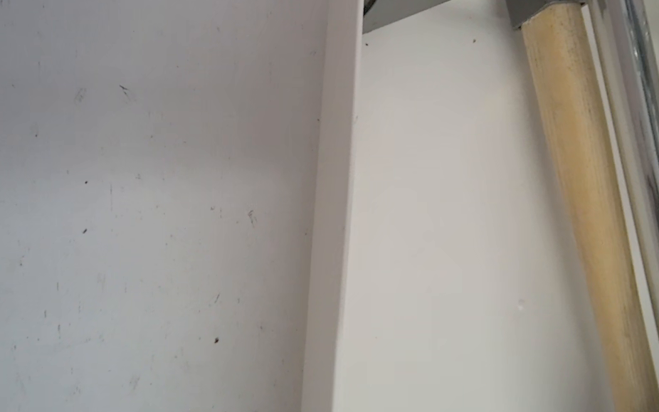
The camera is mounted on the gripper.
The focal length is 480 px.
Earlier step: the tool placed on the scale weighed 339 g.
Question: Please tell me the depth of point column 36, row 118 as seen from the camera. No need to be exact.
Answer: about 8 inches

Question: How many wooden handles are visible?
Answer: There is one wooden handle visible.

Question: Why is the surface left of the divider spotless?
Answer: It isn't; it has dark specks and scuffs.

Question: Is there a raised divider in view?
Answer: Yes, a pale raised divider runs down the middle of the view.

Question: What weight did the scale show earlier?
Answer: 339 g

